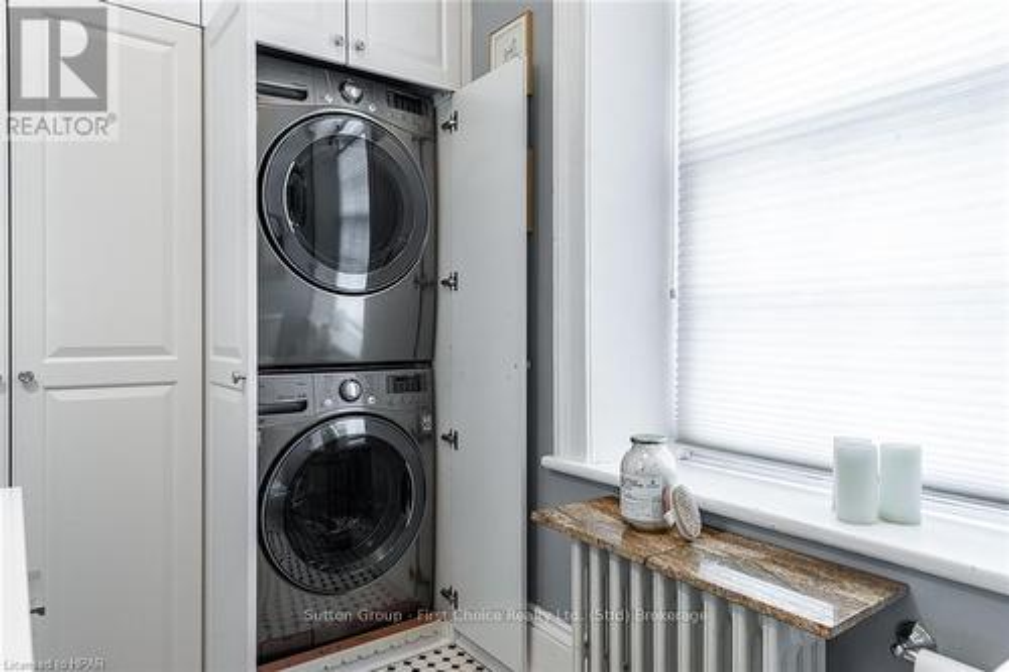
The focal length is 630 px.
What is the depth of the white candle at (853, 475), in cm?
121.7
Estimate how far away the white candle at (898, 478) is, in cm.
121.0
